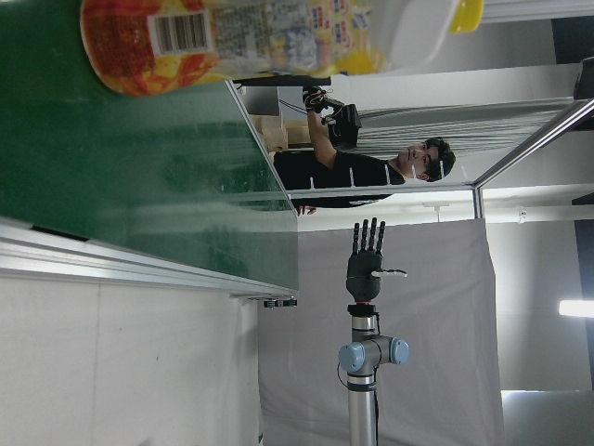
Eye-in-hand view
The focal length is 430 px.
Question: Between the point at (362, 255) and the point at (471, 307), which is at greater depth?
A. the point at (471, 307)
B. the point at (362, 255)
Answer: A. the point at (471, 307)

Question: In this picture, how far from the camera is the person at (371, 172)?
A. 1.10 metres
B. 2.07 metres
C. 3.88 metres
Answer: B. 2.07 metres

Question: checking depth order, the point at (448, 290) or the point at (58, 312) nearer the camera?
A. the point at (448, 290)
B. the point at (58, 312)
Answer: B. the point at (58, 312)

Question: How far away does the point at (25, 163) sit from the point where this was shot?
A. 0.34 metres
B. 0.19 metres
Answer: B. 0.19 metres

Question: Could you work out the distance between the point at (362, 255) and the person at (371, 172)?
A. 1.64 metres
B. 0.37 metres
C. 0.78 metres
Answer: C. 0.78 metres

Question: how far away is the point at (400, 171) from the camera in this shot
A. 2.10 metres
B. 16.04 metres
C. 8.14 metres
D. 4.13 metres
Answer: A. 2.10 metres

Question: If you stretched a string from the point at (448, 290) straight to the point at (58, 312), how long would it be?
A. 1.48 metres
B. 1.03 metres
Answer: A. 1.48 metres

